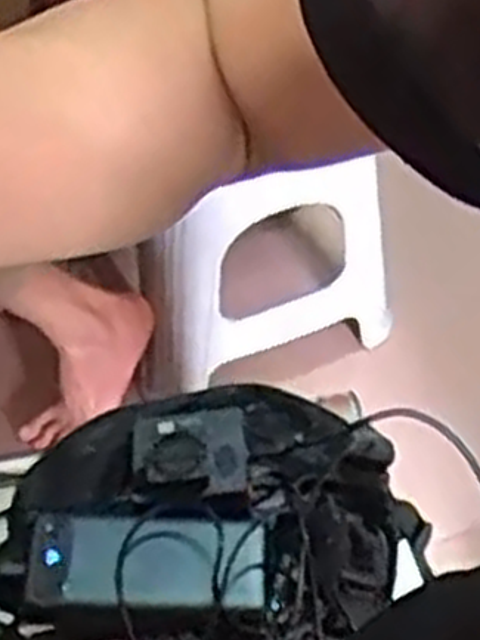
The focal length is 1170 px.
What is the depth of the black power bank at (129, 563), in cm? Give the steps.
Edge pixels: (27, 561), (264, 565)
Actual size ≈ 15.4 cm
Apparent size = √((264 − 27)² + (565 − 561)²) = 237 px
Distance from the camera = focal length × actual size / apparent size = 1170 × 15.4 / 237 = 76.0 cm
